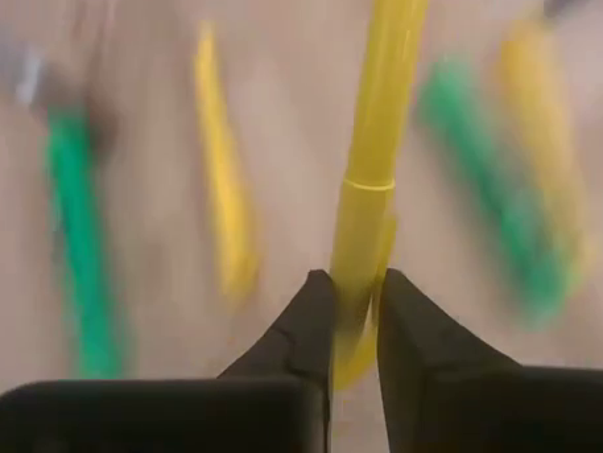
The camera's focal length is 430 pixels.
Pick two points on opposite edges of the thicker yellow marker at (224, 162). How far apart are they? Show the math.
Real size ≈ 1.7 cm
Edge pixels: (206, 165), (240, 161)
Size in the image = sqrt((240 - 206)^2 + (165 - 161)^2) = 34 px
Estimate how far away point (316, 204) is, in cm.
20.7
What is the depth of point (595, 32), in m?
0.229
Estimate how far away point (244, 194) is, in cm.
20.8
